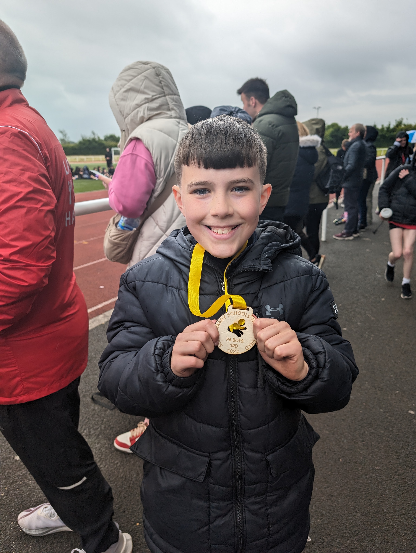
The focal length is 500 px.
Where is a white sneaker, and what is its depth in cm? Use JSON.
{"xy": [41, 521], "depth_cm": 167.9}
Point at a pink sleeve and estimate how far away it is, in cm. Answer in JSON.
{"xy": [132, 180], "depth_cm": 177.8}
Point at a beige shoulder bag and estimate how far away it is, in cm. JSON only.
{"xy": [128, 238], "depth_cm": 192.8}
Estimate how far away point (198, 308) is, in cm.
116.4
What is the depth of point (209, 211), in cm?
110.2
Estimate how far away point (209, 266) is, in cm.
119.5
